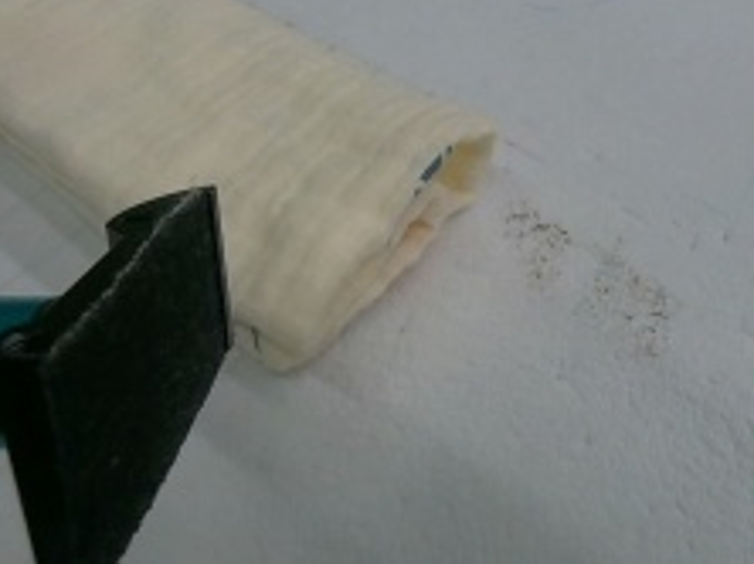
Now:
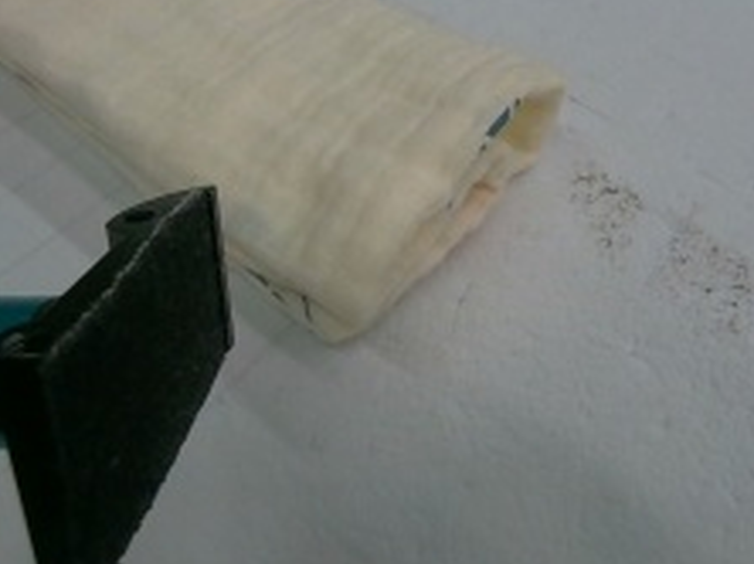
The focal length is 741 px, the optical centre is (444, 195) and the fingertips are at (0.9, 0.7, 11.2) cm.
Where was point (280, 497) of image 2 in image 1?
[229, 516]
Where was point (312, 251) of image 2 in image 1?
[261, 288]
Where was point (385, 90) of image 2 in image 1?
[331, 141]
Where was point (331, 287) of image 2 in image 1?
[276, 320]
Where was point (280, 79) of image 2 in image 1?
[236, 133]
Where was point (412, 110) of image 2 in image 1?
[355, 159]
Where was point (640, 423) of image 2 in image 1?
[563, 439]
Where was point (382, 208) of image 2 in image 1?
[325, 248]
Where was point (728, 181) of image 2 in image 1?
[650, 217]
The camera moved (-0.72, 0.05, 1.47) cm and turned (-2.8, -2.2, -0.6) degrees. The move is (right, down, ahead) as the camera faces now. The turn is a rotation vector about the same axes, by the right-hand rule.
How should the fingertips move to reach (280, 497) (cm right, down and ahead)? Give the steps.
Same point in image 1: (229, 516)
Lens distortion: small
With the camera's turn undone = (229, 516) rotated by (2.8, 2.2, 0.6) degrees = (260, 469)
Shift in y = 469 - 497 = -28 px
Pixels from centre = 469 - 195 = 274 px
Depth = (focal length * move down - pixels from centre * move ahead) / shift = (741 * 0.05 - 274 * 1.47) / (-28) = (37.05 - 402.78) / (-28) = -365.73 / (-28) = 13.1 cm
Right of the camera = (x - centre x) * depth / focal length = (280 - 444) * 13.1 / 741 = -2.9 cm
Down from the camera = (y - centre y) * depth / focal length = (497 - 195) * 13.1 / 741 = 5.3 cm
From the fingertips = (right, down, depth) - fingertips = (-2.9, 5.3, 13.1) - (0.9, 0.7, 11.2) = (-3.8, 4.6, 1.9) cm
Would the fingertips close on that exact spot? no
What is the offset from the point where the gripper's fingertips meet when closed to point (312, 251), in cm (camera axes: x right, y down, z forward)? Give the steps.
Same point in image 1: (261, 288)
Lens distortion: small
With the camera's turn undone = (261, 288) rotated by (2.8, 2.2, 0.6) degrees = (291, 249)
Shift in x = 291 - 312 = -21 px
Pixels from centre = 291 - 444 = -153 px
Depth = (focal length * move right - pixels from centre * move ahead) / shift = (741 * (-0.72) - (-153) * 1.47) / (-21) = (-533.52 - (-224.91)) / (-21) = -308.61 / (-21) = 14.7 cm
Right of the camera = (x - centre x) * depth / focal length = (312 - 444) * 14.7 / 741 = -2.6 cm
Down from the camera = (y - centre y) * depth / focal length = (251 - 195) * 14.7 / 741 = 1.1 cm
From the fingertips = (right, down, depth) - fingertips = (-2.6, 1.1, 14.7) - (0.9, 0.7, 11.2) = (-3.5, 0.4, 3.5) cm
Would the fingertips close on that exact spot? no
